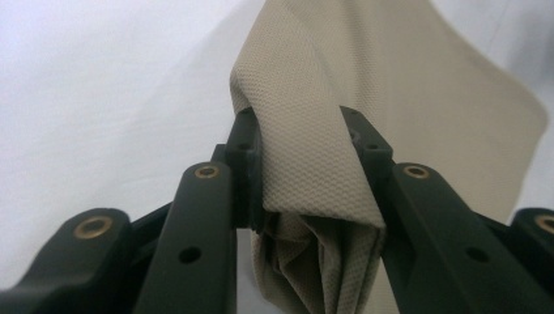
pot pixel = not found
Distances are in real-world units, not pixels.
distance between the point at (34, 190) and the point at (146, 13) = 10.6 cm
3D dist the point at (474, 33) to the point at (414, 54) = 6.5 cm
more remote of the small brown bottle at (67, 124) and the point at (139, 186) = can't see any small brown bottle
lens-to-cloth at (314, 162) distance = 8.3 cm
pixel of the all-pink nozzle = no all-pink nozzle in view
